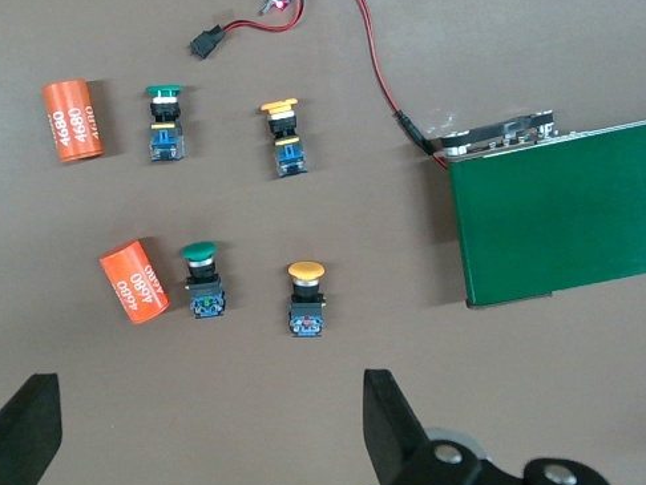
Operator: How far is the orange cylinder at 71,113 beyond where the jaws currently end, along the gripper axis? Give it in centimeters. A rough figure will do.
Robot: approx. 37 cm
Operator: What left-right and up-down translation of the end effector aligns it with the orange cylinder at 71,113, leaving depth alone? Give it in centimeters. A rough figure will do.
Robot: left by 17 cm and up by 11 cm
